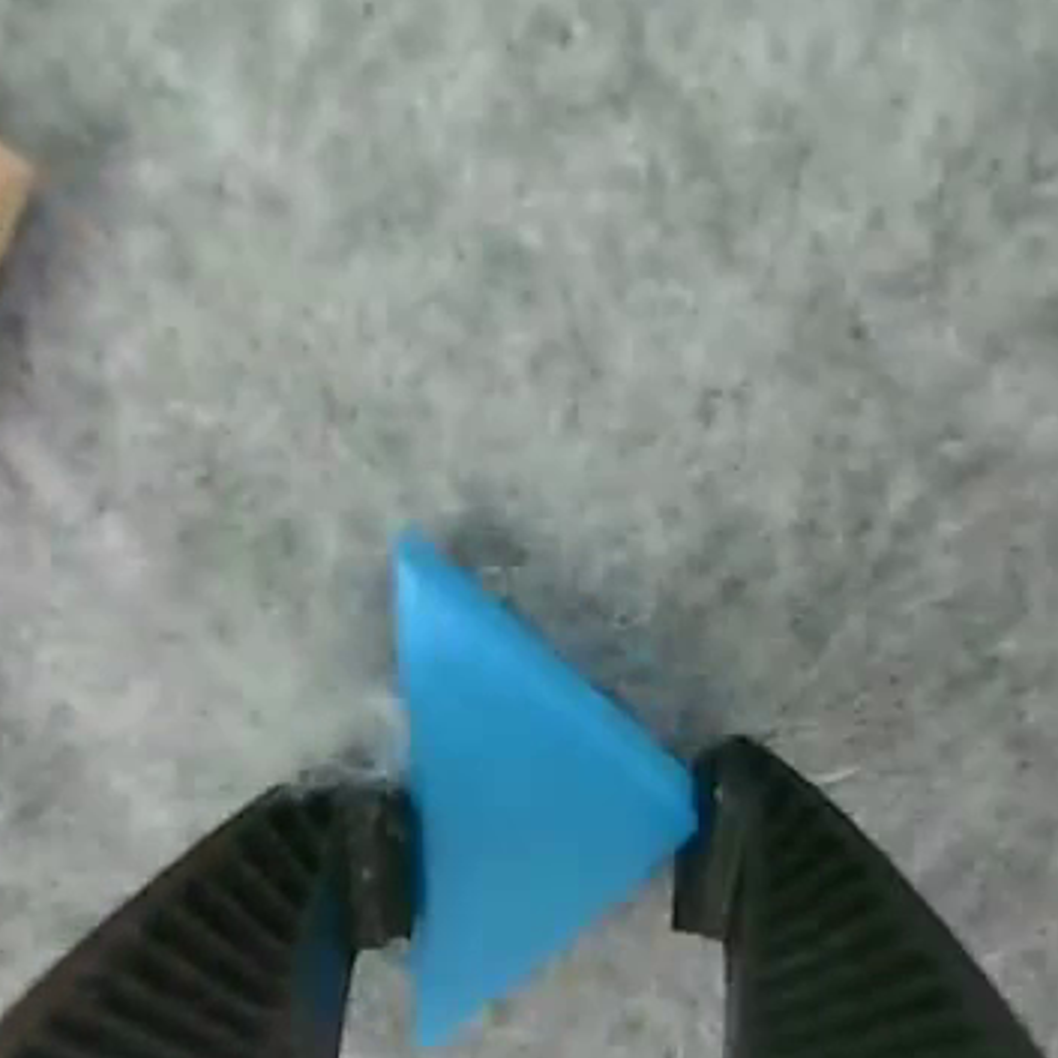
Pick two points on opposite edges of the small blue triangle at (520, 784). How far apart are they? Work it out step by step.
Actual size ~ 2.4 cm
Opposite edges: (406, 790), (691, 776)
Size in pixels = sqrt((691 - 406)**2 + (790 - 776)**2) = 285 px
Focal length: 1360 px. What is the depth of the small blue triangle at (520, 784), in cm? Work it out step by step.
Depth = focal length * actual size / size in pixels = 1360 * 2.4 / 285 = 11.5 cm
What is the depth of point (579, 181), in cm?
10.3
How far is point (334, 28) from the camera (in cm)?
9.8
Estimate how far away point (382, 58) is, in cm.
9.9
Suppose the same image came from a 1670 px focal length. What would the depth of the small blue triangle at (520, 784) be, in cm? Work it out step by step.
Depth = focal length * actual size / size in pixels = 1670 * 2.4 / 285 = 14.1 cm
